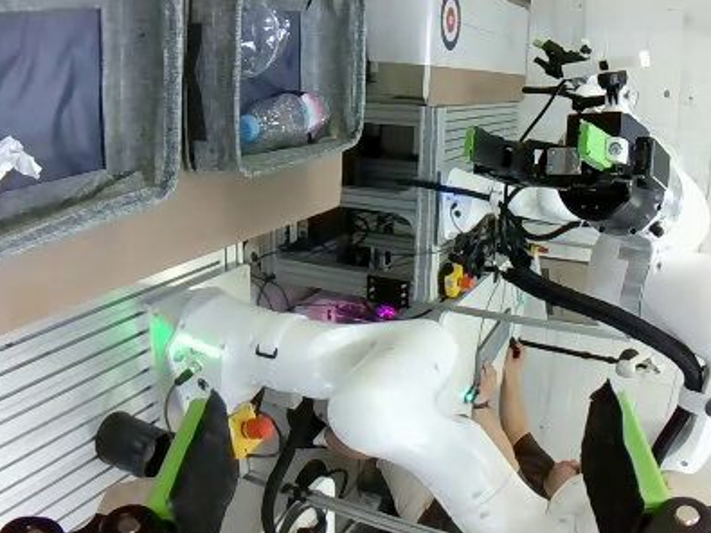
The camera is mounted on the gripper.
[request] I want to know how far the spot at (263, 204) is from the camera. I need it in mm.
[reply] 879 mm
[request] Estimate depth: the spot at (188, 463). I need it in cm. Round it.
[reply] 12 cm
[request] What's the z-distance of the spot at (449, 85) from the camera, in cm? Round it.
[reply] 187 cm
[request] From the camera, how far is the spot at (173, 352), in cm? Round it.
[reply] 94 cm
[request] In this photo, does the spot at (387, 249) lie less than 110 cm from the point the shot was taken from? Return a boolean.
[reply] false
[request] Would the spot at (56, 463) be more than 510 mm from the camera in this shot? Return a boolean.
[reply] true
